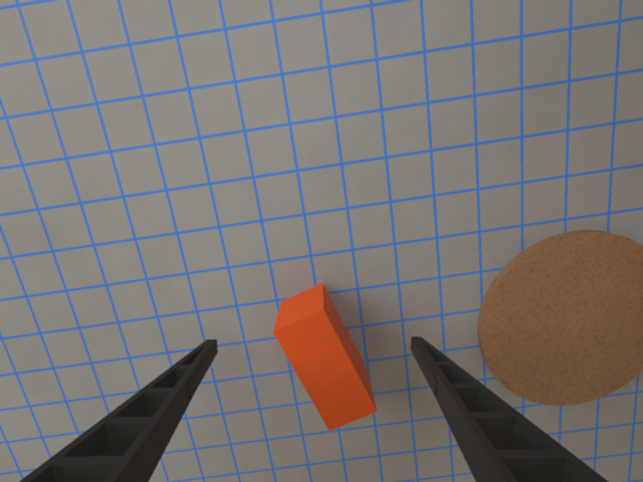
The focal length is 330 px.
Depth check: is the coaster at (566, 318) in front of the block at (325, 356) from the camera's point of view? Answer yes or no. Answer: No
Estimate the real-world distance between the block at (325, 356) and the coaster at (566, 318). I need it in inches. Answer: Approximately 4.7 inches
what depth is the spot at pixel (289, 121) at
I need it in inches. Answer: Approximately 5.4 inches
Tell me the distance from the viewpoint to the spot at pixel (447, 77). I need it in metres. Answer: Approximately 0.135 metres
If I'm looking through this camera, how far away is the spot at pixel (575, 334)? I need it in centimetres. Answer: Approximately 15.8 centimetres
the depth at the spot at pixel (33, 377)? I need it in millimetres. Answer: Approximately 165 millimetres
